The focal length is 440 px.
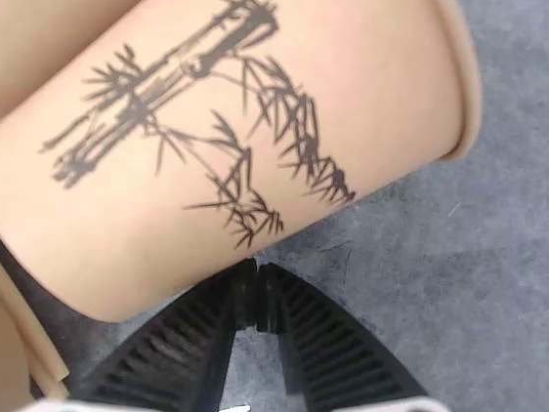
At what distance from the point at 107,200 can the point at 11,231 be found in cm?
2.1

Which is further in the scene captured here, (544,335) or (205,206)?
(544,335)

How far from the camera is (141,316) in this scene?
14.1 centimetres

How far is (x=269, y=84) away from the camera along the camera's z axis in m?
0.08

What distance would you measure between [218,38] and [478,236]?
0.10 meters

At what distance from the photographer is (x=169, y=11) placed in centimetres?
8.0

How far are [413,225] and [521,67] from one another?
0.208 feet

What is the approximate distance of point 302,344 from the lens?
3.84 inches

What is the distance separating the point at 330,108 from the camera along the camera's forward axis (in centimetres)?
7.8

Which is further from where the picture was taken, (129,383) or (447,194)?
(447,194)

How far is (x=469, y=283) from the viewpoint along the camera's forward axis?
0.14m

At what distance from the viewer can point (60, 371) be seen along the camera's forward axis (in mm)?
134

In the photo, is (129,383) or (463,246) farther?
(463,246)

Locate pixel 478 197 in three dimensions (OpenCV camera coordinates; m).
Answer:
(0.065, -0.003, 0.138)

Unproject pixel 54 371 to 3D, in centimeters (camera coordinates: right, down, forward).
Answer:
(-6.5, 4.9, 13.4)

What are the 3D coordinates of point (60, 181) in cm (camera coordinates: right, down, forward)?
(-4.0, -0.5, 8.5)

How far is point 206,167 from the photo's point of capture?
8.2 cm

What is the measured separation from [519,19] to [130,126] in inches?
5.26

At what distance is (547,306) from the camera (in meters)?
0.13
